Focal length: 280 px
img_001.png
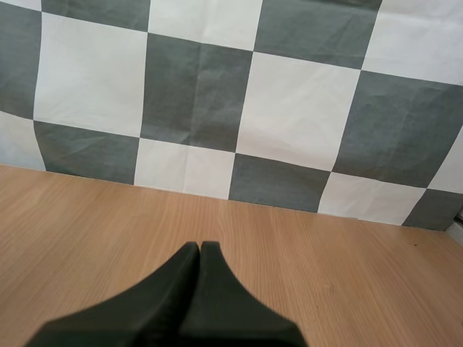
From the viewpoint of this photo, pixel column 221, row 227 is 40.1 cm away.
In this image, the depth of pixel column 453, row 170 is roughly 43.4 cm.
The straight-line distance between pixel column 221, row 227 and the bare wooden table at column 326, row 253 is 15.0 cm.
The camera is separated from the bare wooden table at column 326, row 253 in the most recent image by 38.9 cm.
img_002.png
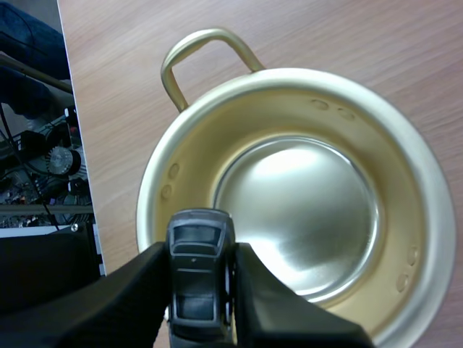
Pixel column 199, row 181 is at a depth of 21.2 cm.
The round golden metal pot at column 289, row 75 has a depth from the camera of 15.4 cm.
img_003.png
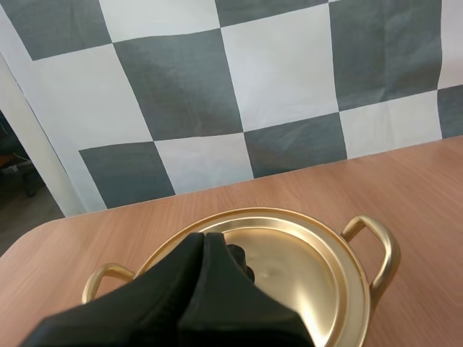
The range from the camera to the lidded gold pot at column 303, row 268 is 21.0 cm.
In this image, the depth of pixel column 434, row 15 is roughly 39.8 cm.
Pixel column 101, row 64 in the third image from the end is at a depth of 41.8 cm.
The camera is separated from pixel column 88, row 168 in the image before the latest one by 28.9 cm.
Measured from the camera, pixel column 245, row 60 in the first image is 41.2 cm away.
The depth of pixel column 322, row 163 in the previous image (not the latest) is 20.4 cm.
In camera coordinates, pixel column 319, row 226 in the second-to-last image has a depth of 20.1 cm.
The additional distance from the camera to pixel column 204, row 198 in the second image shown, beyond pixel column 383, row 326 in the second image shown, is 9.5 cm.
